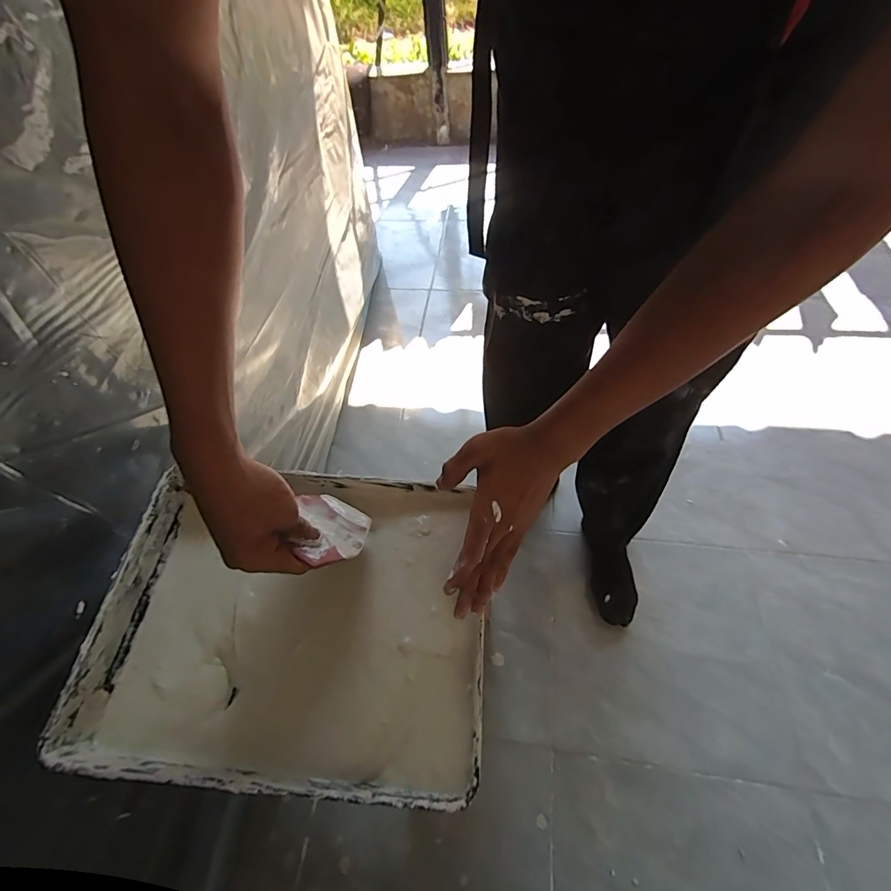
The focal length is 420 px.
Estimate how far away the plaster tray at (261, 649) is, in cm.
41.6
